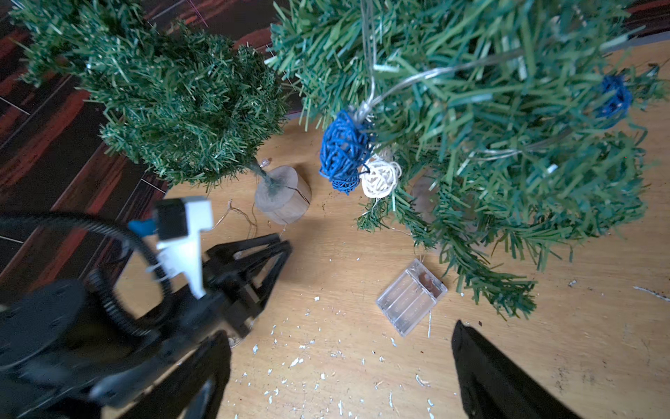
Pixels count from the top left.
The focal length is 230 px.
(1) Are my finger tips less than 620 millimeters off from the small tree seen at (192, 96)? (yes/no)
Solution: yes
